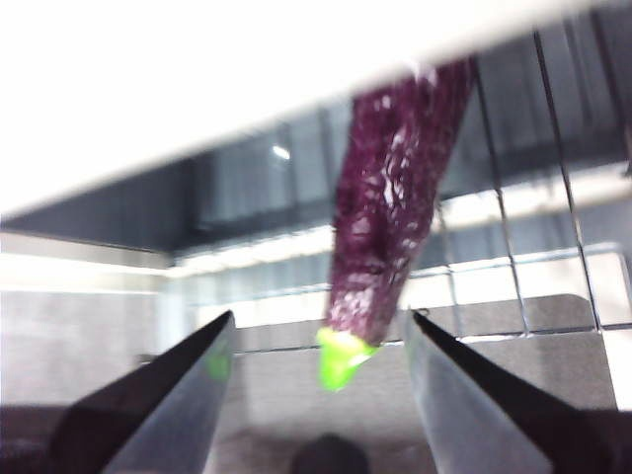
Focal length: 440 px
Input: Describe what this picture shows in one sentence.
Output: A close-up wrist view shows two dark gripper fingers near a shiny purple eggplant with a bright green tip, which lies over a thin wire rack, with a blurry white shape covering the upper left.
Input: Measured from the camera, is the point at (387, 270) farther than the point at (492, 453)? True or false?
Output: true
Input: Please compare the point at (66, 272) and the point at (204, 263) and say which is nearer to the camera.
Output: point at (66, 272)
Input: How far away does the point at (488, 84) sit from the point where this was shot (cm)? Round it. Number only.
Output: 22
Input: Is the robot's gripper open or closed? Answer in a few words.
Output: It is open.
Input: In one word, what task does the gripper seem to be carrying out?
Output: Grasping
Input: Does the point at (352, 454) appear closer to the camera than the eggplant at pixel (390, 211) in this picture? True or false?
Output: false
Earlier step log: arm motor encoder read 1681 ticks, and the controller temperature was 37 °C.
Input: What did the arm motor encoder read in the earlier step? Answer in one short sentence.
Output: The arm motor encoder read 1681 ticks.
